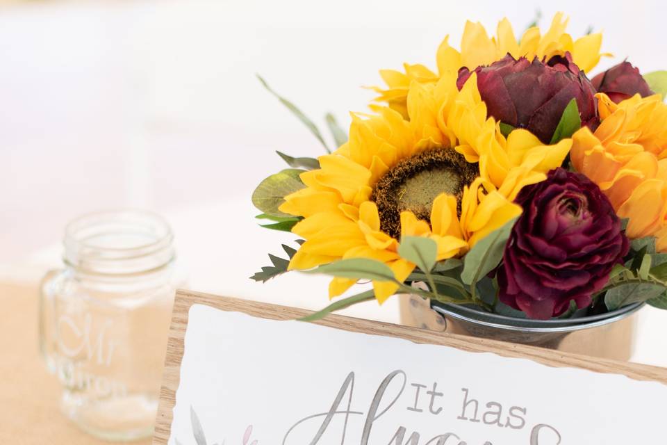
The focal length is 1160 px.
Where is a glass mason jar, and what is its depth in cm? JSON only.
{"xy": [110, 321], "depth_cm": 73.3}
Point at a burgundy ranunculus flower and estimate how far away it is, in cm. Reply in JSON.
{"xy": [561, 246], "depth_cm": 49.8}
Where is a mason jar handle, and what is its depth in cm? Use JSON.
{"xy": [48, 320], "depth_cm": 74.2}
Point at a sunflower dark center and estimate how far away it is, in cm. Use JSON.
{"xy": [420, 186], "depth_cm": 54.3}
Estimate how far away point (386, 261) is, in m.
0.512
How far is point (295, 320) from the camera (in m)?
0.581
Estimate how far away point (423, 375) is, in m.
0.558
